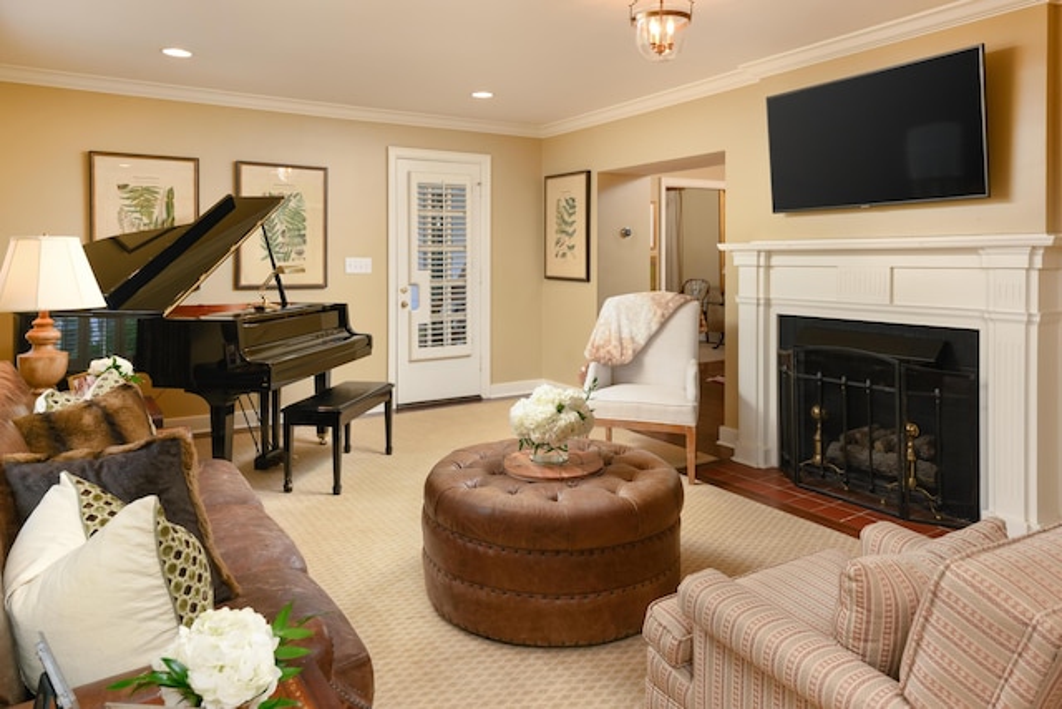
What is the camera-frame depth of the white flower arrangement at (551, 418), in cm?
291.4
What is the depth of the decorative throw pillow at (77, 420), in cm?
215.6
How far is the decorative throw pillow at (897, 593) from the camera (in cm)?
142.6
